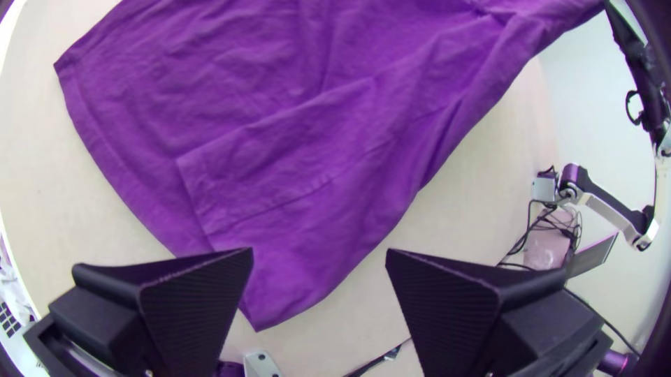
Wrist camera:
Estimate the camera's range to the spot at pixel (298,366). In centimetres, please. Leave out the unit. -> 23.3
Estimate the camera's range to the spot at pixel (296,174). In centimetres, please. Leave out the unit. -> 20.7
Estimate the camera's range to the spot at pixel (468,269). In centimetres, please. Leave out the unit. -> 5.8
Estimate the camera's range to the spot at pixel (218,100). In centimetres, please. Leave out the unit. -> 18.2
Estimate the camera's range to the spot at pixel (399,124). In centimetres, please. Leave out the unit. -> 20.5
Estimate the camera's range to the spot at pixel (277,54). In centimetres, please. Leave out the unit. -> 18.9
